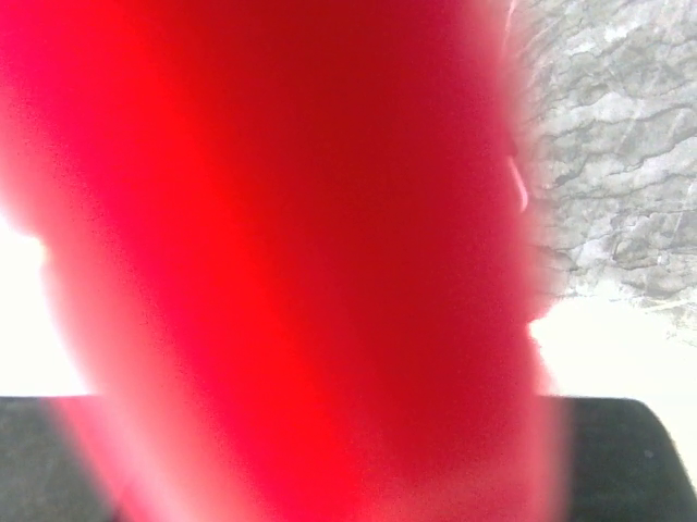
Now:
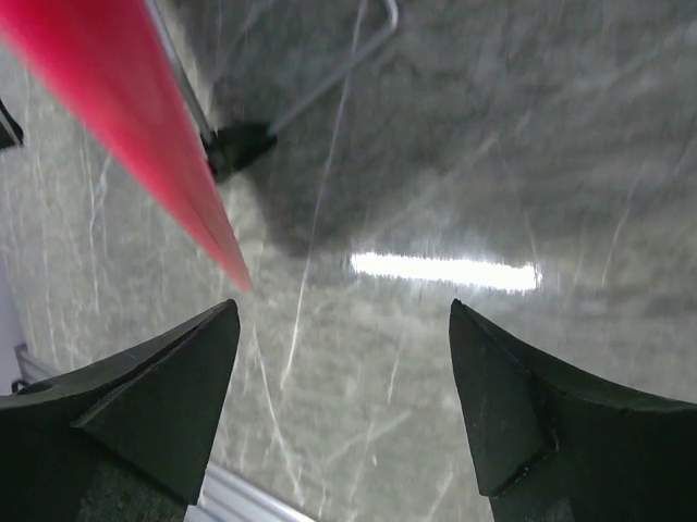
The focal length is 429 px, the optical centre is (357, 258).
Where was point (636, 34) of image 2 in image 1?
out of view
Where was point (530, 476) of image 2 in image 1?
on the gripper
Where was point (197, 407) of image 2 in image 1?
on the gripper
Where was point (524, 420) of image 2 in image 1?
on the gripper
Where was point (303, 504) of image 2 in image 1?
out of view
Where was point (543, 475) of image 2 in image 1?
on the gripper
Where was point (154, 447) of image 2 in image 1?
on the gripper
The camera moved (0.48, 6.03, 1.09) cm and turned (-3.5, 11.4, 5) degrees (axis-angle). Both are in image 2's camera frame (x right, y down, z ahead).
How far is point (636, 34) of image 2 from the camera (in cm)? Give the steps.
Match in image 1: out of view, so can't triangulate
Depth by eye ≈ 14.7 cm
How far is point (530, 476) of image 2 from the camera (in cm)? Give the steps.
Match in image 1: it moves with the camera, so can't triangulate
Depth by eye ≈ 8.7 cm
